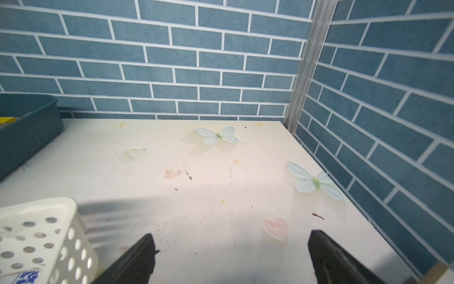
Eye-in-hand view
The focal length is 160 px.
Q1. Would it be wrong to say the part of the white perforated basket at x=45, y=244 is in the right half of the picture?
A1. Yes.

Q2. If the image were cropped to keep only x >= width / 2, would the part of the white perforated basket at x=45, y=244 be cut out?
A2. Yes.

